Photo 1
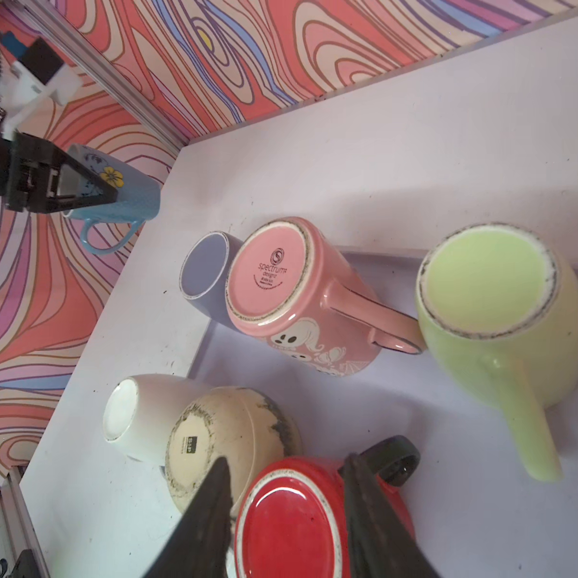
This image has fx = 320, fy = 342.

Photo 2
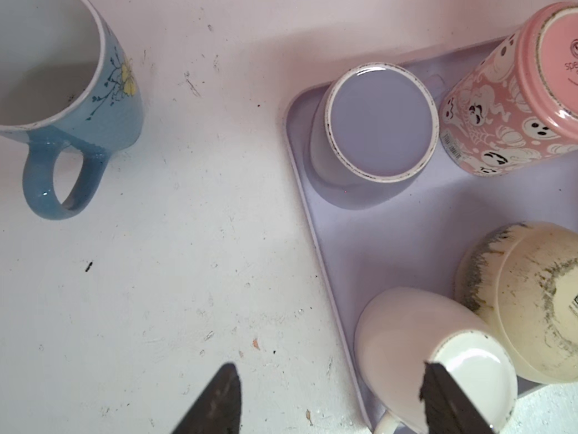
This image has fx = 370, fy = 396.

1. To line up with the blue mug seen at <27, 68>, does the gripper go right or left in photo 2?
left
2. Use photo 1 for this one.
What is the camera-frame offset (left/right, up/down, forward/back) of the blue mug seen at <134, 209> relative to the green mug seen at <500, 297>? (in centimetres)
28.7 cm left, 9.9 cm up and 27.5 cm forward
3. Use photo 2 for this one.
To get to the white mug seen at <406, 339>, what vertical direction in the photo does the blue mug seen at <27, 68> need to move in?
down
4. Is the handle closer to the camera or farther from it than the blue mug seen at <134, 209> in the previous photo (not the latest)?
closer
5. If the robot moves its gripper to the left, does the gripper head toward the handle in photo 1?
no
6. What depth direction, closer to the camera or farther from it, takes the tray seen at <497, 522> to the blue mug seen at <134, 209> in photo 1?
farther
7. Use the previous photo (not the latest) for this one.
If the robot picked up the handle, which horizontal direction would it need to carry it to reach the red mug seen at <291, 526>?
left
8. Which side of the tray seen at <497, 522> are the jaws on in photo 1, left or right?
left
